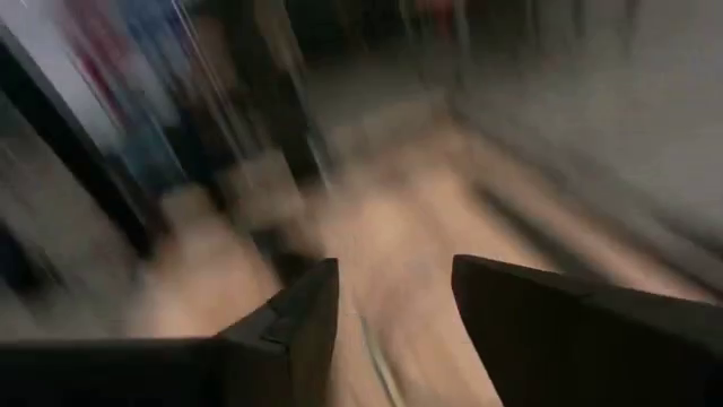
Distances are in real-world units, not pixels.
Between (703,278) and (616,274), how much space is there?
78 mm

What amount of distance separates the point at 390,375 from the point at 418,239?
22.7cm

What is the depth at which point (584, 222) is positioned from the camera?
515 mm

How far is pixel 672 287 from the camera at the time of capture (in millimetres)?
404

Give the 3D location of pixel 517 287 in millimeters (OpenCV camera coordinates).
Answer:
(32, 17, 76)

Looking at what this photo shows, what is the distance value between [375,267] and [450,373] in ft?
0.66

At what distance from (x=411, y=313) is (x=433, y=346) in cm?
5.6

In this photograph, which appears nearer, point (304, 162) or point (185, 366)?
point (185, 366)

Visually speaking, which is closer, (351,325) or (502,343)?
(502,343)

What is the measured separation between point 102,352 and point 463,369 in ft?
1.37

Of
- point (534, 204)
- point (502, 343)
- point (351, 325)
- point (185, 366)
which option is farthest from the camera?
point (534, 204)

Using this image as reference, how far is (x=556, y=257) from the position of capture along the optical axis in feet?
1.57

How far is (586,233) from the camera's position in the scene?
49.7cm

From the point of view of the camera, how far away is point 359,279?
0.55 metres

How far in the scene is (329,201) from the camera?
2.447 feet

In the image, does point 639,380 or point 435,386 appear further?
point 435,386

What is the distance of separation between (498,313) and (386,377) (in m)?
0.37

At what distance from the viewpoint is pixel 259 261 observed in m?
0.65

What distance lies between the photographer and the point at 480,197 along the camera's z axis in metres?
0.62

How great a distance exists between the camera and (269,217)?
763 mm

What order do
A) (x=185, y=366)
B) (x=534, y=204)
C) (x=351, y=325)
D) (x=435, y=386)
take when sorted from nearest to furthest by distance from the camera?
(x=185, y=366), (x=435, y=386), (x=351, y=325), (x=534, y=204)

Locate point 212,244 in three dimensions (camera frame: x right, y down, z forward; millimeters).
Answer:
(-305, 79, 741)

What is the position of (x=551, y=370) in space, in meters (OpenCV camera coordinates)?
(0.035, 0.030, 0.067)
